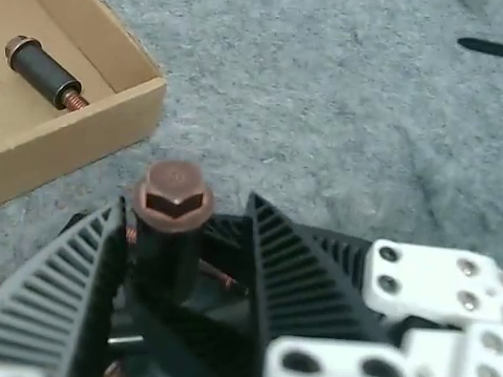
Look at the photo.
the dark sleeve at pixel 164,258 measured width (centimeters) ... 1.6
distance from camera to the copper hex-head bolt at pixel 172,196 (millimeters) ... 107
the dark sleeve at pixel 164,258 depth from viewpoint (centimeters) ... 11.5
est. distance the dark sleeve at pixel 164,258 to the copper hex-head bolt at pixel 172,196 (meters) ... 0.018
